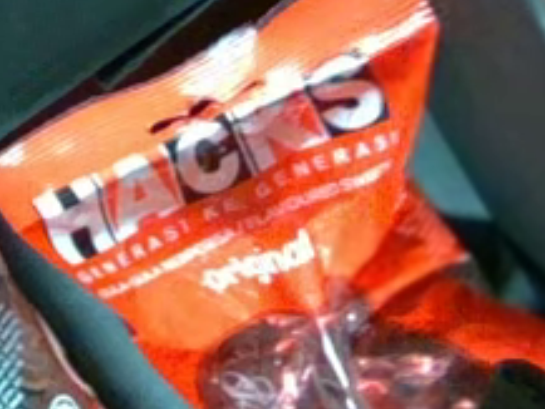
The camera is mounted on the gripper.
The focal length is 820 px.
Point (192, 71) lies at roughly 7.2 in from the camera.
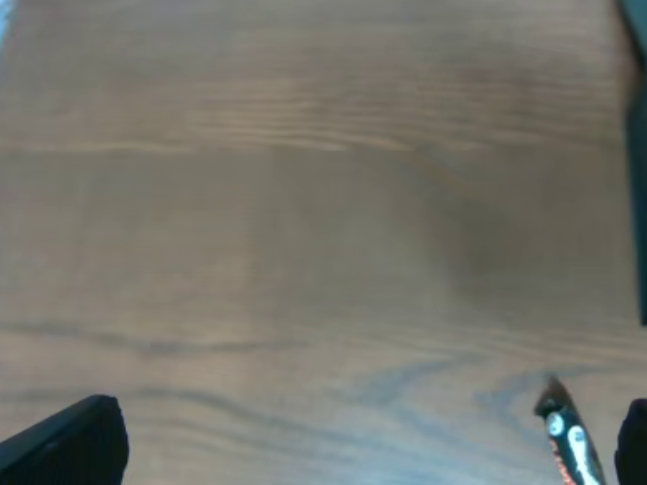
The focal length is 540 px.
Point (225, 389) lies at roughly 18.4 in from the camera.
